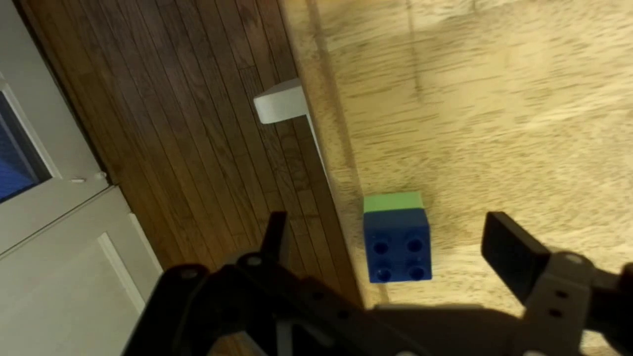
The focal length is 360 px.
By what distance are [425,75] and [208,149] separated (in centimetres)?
117.9

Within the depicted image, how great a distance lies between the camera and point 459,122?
0.191m

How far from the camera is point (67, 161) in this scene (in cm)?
121.4

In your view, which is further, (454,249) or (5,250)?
(5,250)

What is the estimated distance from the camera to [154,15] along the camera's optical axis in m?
1.114

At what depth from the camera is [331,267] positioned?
139.3cm

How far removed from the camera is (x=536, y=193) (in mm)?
201

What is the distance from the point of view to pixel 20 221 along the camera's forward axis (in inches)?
41.03

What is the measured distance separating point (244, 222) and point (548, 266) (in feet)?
4.313

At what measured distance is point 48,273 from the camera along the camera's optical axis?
3.573 ft

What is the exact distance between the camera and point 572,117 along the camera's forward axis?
183 millimetres

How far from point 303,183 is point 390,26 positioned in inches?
43.38

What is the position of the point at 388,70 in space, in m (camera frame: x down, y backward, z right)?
(-0.056, -0.184, 0.035)

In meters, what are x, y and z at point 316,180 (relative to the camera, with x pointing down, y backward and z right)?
(-0.001, -1.259, -0.009)

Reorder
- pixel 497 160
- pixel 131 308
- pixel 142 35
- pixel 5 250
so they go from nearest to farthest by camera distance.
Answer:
1. pixel 497 160
2. pixel 5 250
3. pixel 142 35
4. pixel 131 308

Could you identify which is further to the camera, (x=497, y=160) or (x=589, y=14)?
(x=497, y=160)

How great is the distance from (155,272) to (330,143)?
148.7 cm

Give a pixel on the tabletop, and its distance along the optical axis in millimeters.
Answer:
(494,123), 189 millimeters
